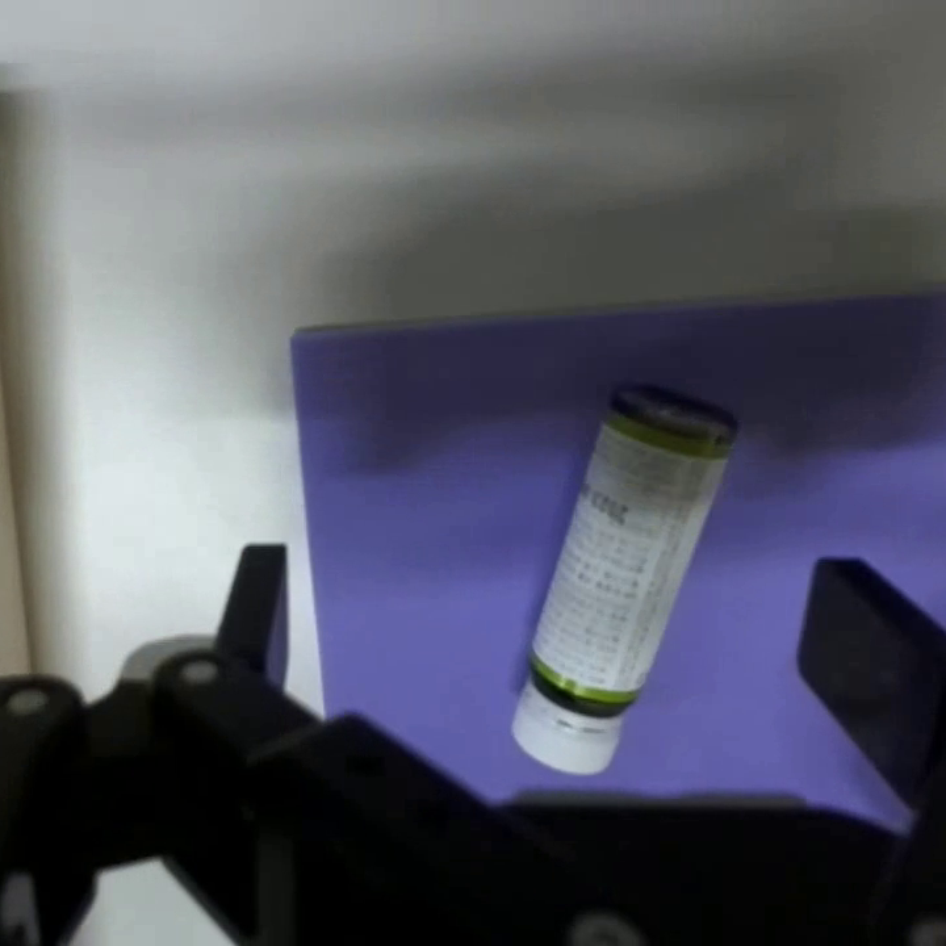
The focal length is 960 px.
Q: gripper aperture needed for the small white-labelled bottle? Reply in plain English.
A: About 2.4 centimeters, judging by the image.
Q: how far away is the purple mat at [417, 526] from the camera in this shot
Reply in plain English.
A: Somewhere near 20.6 centimeters.
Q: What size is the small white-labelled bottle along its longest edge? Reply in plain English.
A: Looks like 8.4 centimeters.
